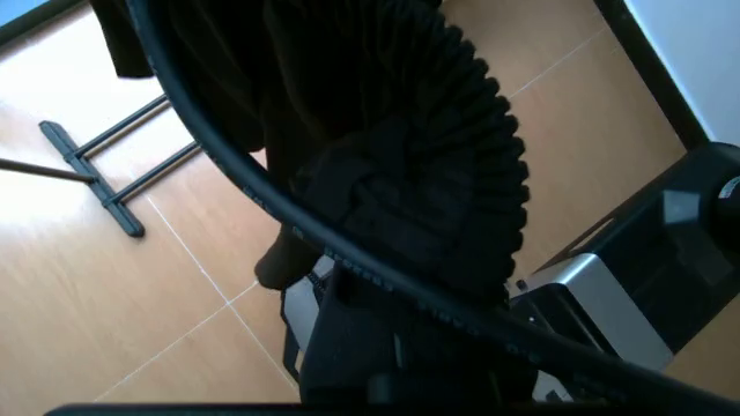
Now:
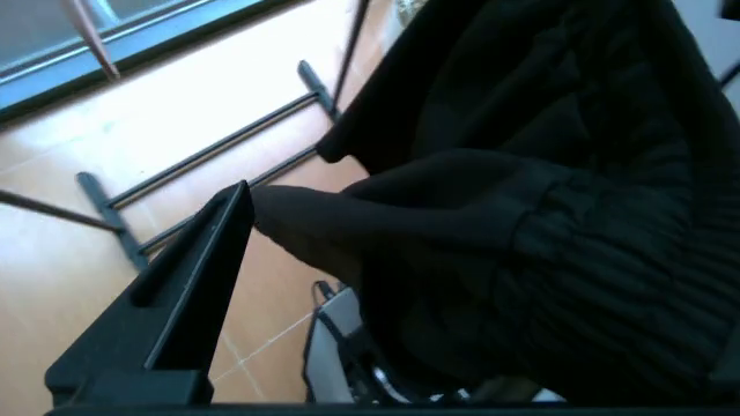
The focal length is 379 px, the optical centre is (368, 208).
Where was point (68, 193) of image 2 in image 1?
[34, 144]
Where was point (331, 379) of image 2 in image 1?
[308, 318]
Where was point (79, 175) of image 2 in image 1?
[41, 124]
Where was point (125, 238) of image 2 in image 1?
[98, 188]
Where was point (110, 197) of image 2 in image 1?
[77, 146]
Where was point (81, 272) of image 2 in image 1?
[60, 223]
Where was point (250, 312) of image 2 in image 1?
[233, 255]
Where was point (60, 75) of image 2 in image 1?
out of view
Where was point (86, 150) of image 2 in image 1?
[45, 97]
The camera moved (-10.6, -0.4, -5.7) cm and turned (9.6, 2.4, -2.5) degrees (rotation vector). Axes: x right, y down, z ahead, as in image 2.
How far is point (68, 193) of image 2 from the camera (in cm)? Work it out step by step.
Match in image 1: (34, 144)
Lens distortion: small
Without the rotation = (34, 144) rotated by (-9.6, -2.4, 2.5) degrees = (13, 192)
Disparity in x = 13 - 68 = -55 px
Pixels from centre = 13 - 368 = -355 px
Depth = (focal length * move right - pixels from centre * move ahead) / disparity = (379 * (-10.6) - (-355) * (-5.7)) / (-55) = (-4017.4 - 2023.5) / (-55) = -6040.9 / (-55) = 109.8 cm
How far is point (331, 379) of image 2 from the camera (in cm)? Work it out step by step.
Match in image 1: (308, 318)
Lens distortion: small
Without the rotation = (308, 318) rotated by (-9.6, -2.4, 2.5) degrees = (280, 389)
Disparity in x = 280 - 331 = -51 px
Pixels from centre = 280 - 368 = -88 px
Depth = (focal length * move right - pixels from centre * move ahead) / disparity = (379 * (-10.6) - (-88) * (-5.7)) / (-51) = (-4017.4 - 501.6) / (-51) = -4519 / (-51) = 88.6 cm
